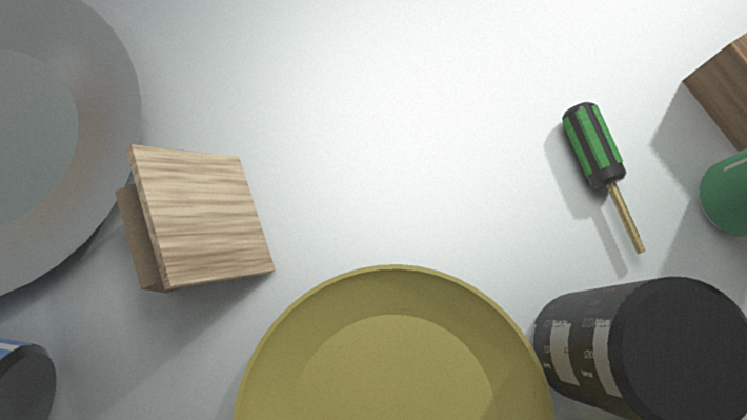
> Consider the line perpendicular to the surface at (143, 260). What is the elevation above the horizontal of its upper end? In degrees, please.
About 90 deg.
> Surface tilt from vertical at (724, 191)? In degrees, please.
About 0 deg.
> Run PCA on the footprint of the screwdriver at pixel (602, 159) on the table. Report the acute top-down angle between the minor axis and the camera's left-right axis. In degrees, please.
About 22 deg.
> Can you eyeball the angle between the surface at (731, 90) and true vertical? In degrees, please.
About 0 deg.
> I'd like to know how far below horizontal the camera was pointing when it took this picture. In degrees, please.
About 78 deg.
